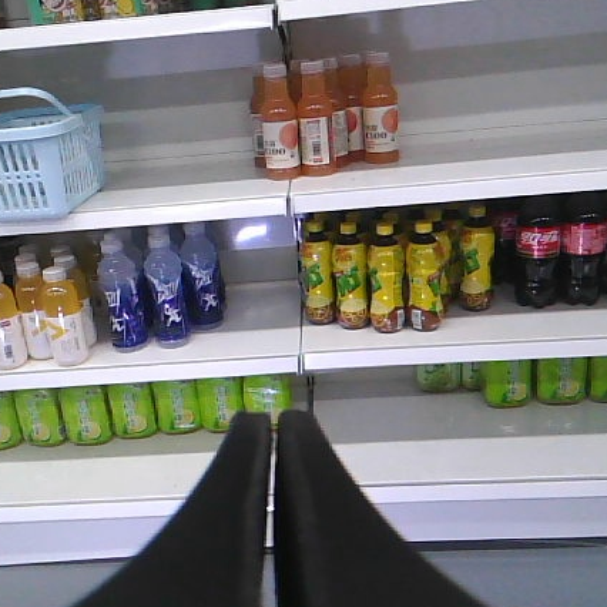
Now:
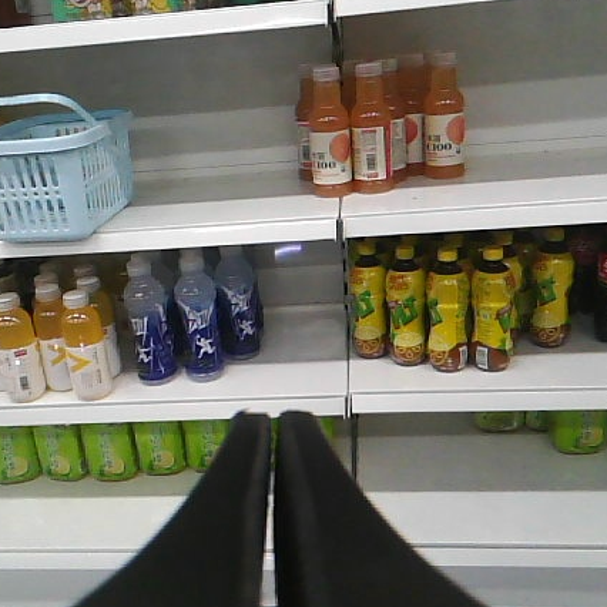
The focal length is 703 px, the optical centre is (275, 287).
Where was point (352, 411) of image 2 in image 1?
[305, 367]
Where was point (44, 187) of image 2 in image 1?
[26, 171]
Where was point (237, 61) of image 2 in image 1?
[196, 60]
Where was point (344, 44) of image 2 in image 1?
[291, 45]
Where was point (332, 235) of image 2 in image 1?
[283, 211]
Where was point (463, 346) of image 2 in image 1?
[400, 310]
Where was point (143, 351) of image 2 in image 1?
[116, 321]
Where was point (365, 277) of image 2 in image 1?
[314, 251]
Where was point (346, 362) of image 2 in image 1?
[300, 328]
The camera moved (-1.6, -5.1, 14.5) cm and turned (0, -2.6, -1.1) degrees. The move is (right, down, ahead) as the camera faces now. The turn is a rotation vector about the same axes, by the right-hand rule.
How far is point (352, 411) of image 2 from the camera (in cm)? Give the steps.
In image 1: (305, 367)
Lens distortion: small
With the camera's turn undone = (305, 367) rotated by (0, 2.6, 1.1) degrees = (335, 368)
Shift in y = 368 − 411 = -43 px
Pixels from centre = 368 − 287 = 81 px
Depth = (focal length × move down − pixels from centre × move ahead) / shift = (703 × (-5.1) − 81 × 14.5) / (-43) = (-3585.3 − 1174.5) / (-43) = -4759.8 / (-43) = 110.7 cm
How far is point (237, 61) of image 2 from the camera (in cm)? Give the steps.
In image 1: (196, 60)
Lens distortion: small
With the camera's turn undone = (196, 60) rotated by (0, 2.6, 1.1) degrees = (233, 60)
Shift in x = 233 − 237 = -4 px, too small to triangulate
Depth ≈ 130.1 cm
